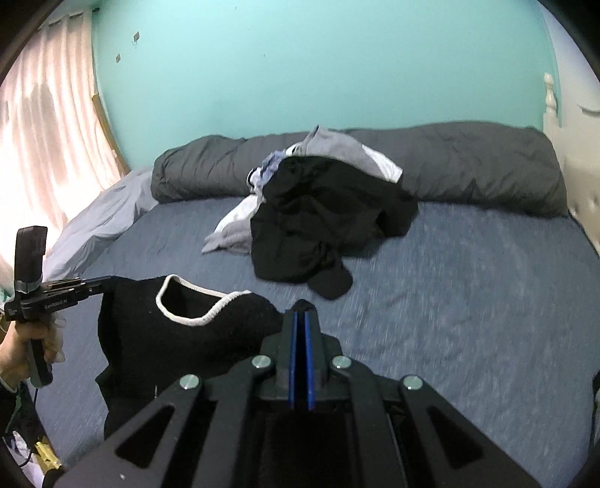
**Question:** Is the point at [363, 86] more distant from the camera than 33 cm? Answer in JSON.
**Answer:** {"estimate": true}

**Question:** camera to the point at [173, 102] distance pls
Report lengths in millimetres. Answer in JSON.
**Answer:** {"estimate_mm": 972}

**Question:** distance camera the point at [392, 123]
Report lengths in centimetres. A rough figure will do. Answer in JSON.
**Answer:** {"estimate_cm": 78}

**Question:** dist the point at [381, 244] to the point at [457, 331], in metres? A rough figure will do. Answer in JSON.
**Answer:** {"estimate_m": 0.28}

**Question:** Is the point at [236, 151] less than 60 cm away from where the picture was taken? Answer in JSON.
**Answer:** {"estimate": false}

